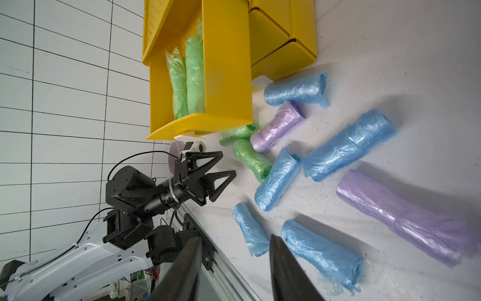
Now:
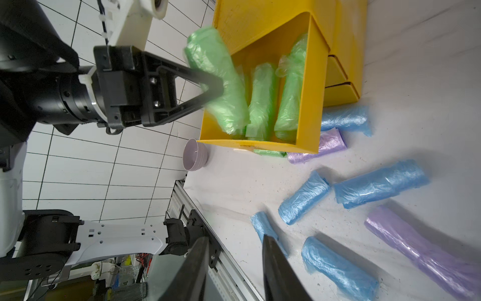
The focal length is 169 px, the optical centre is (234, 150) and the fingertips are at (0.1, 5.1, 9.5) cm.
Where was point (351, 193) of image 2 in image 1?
[317, 163]
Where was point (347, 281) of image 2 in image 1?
[325, 262]
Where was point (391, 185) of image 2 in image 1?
[356, 144]
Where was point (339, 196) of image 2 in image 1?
[306, 169]
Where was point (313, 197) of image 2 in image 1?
[284, 176]
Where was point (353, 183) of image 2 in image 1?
[319, 152]
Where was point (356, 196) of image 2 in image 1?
[323, 165]
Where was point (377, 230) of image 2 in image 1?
[348, 198]
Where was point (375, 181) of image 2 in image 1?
[339, 143]
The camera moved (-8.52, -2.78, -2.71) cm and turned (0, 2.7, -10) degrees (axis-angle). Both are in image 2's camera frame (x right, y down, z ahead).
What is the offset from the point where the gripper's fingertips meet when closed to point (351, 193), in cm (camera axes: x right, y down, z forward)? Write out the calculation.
Match in image 1: (317, 163)
Lens distortion: small
Without the rotation = (317, 163) rotated by (0, -2.7, 10) degrees = (304, 176)
Shift in x = 304 - 351 = -47 px
Pixels from centre = 304 - 234 = 70 px
Depth = (focal length * move right - pixels from centre * move ahead) / shift = (169 * (-8.52) - 70 * (-2.71)) / (-47) = (-1439.88 - (-189.7)) / (-47) = -1250.18 / (-47) = 26.6 cm
Right of the camera: about 18.5 cm
Down from the camera: about 6.3 cm
Offset = (right, down, depth) - fingertips = (18.5, 6.3, 26.6) - (0.1, 5.1, 9.5) = (18.4, 1.2, 17.1) cm
If I closed now, would that point be between the fingertips? no
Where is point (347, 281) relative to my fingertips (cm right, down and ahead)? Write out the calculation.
Match in image 1: (325, 262)
Lens distortion: small
Without the rotation = (325, 262) rotated by (0, -2.7, 10) degrees = (295, 273)
Shift in x = 295 - 347 = -52 px
Pixels from centre = 295 - 234 = 61 px
Depth = (focal length * move right - pixels from centre * move ahead) / shift = (169 * (-8.52) - 61 * (-2.71)) / (-52) = (-1439.88 - (-165.31)) / (-52) = -1274.57 / (-52) = 24.5 cm
Right of the camera: about 16.5 cm
Down from the camera: about 17.7 cm
Offset = (right, down, depth) - fingertips = (16.5, 17.7, 24.5) - (0.1, 5.1, 9.5) = (16.4, 12.6, 15.0) cm
If I closed now, would that point be between the fingertips? no
